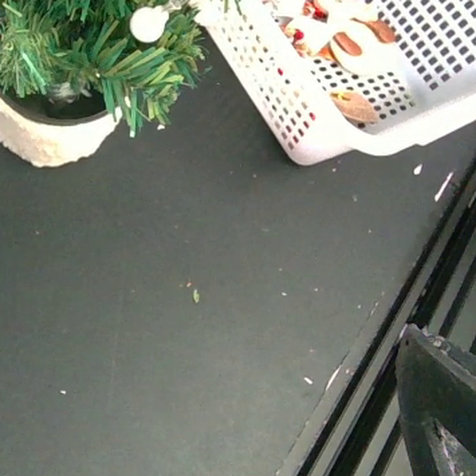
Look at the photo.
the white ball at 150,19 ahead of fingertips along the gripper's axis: 0.168m.
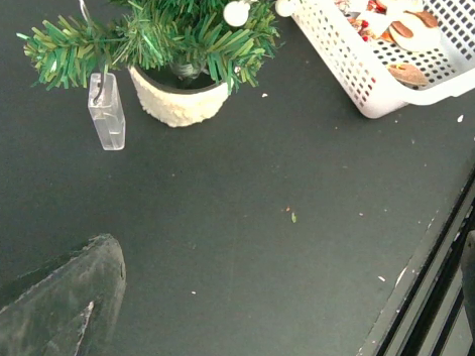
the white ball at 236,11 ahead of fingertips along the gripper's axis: 0.176m.
